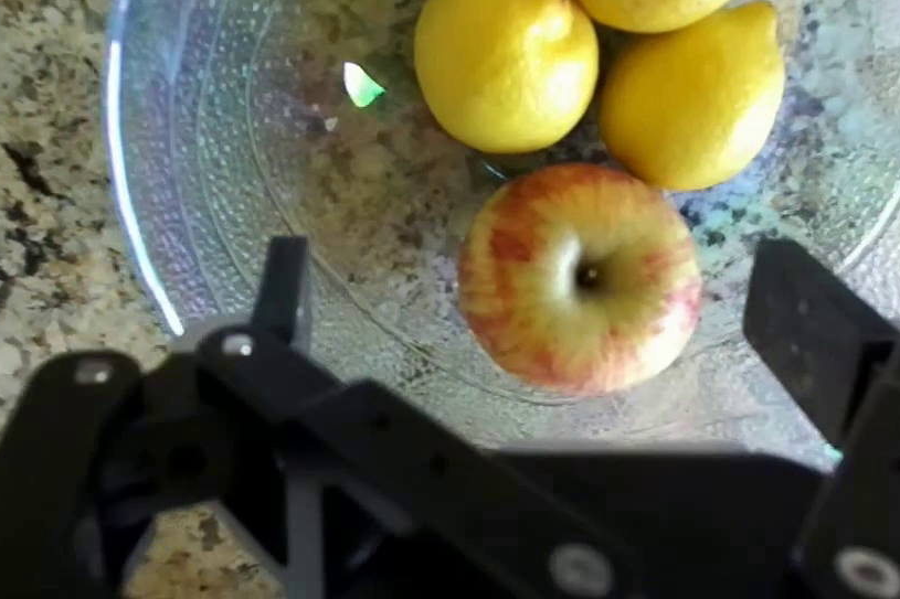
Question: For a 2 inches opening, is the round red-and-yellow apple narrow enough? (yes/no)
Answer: no

